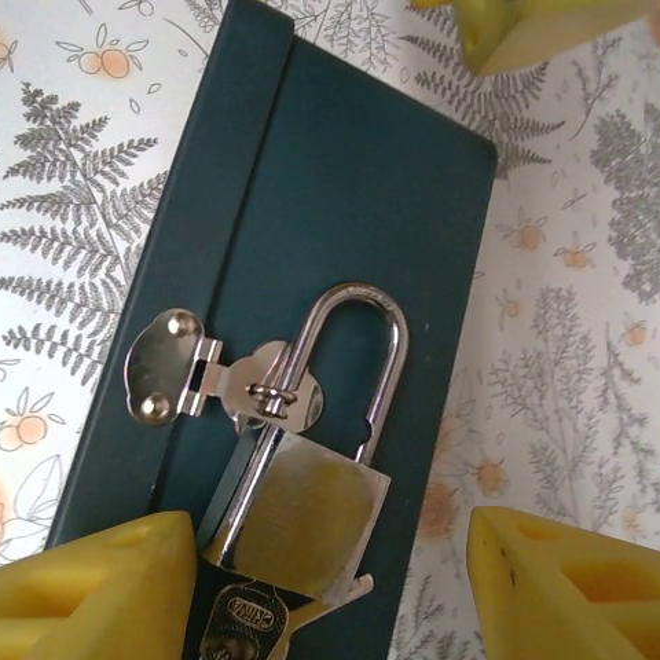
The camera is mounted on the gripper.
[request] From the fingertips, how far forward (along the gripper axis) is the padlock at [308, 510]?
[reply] 1.3 centimeters
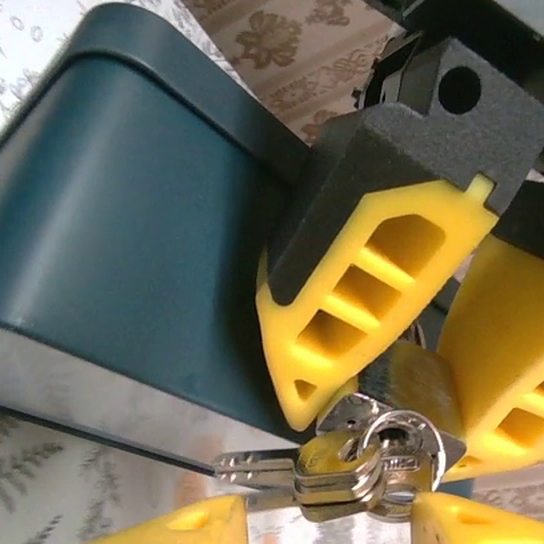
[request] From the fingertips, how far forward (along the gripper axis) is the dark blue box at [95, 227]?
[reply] 2.1 centimeters
